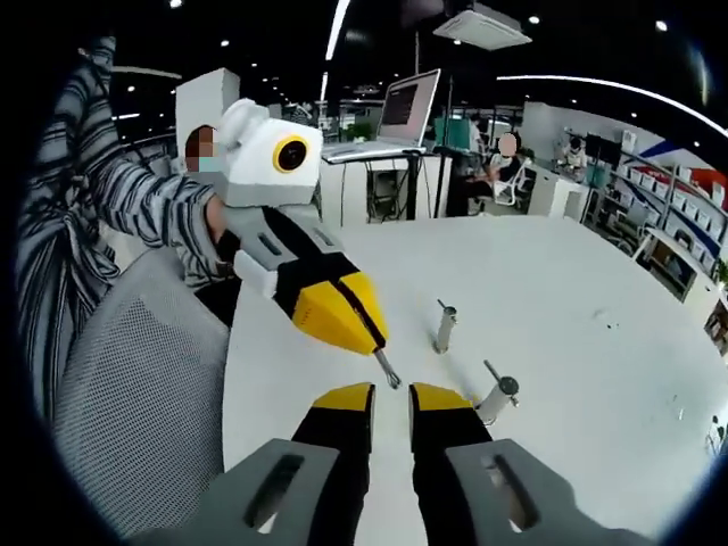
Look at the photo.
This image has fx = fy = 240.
- Is point 449,151 located more distant from the camera compared to point 470,387? True or false?
- True
- Which one is more in the foreground, point 494,232 or point 493,433? Answer in a sentence.
- That's point 493,433.
- depth of point 350,118
Tell me briefly.
- About 153.8 inches from the camera.
